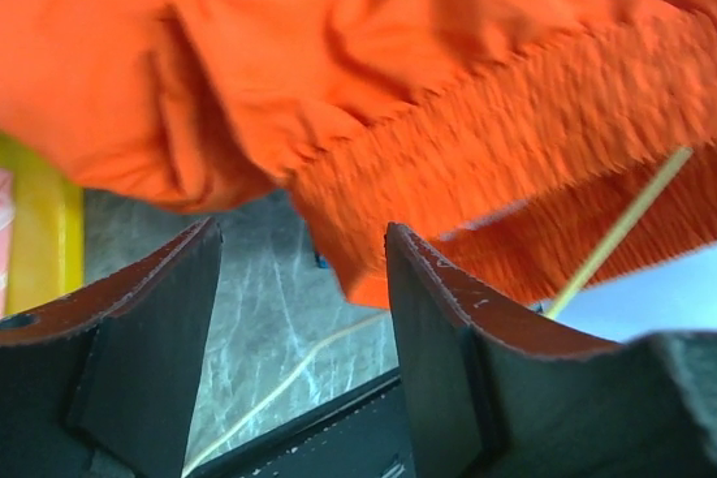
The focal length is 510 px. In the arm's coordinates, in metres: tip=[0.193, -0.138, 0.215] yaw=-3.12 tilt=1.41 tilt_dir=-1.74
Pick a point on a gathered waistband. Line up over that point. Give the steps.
Gathered waistband: at (521, 155)
Going straight down, the gripper lands at: (31, 305)
Offset right in the picture ≈ 0.058 m
Offset up in the picture ≈ 0.032 m
Picture right, in the arm's axes = (cos(yaw), sin(yaw)) = (cos(-3.12), sin(-3.12)) = (-1.000, -0.022)
Picture up, in the arm's axes = (-sin(yaw), cos(yaw)) = (0.022, -1.000)
Move = offset right × picture right + offset up × picture up = 0.058 × (-1.000, -0.022) + 0.032 × (0.022, -1.000) = (-0.057, -0.033) m
New position = tip + move = (0.193, -0.138) + (-0.057, -0.033) = (0.136, -0.171) m
Distance to move = √((-0.057)² + (-0.033)²) = 0.066 m
Already lined up (within 0.02 m)? 0.066 ≥ 0.02, so no
